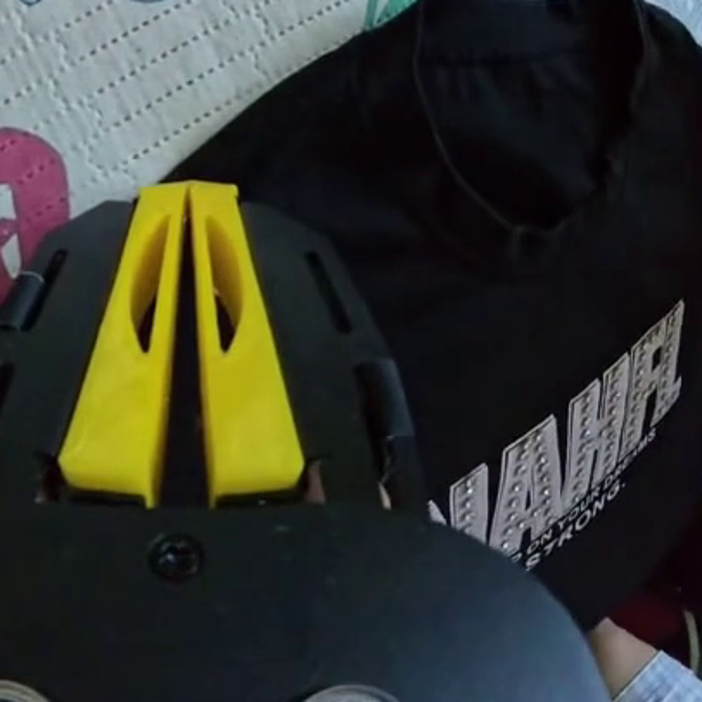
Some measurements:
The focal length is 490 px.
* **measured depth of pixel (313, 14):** 15.8 centimeters
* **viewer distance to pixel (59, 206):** 14.3 centimeters
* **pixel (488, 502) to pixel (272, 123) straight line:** 25.3 centimeters
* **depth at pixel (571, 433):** 32.3 centimeters
